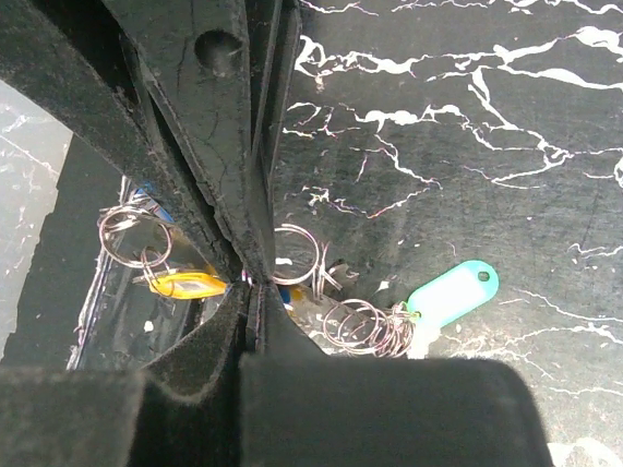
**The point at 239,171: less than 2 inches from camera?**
no

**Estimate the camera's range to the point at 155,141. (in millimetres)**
approximately 94 millimetres

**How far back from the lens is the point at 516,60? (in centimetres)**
approximately 27.2 centimetres

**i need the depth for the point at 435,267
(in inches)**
approximately 10.0 inches

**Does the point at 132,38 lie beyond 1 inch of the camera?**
yes

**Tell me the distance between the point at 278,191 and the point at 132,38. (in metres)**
approximately 0.207 metres

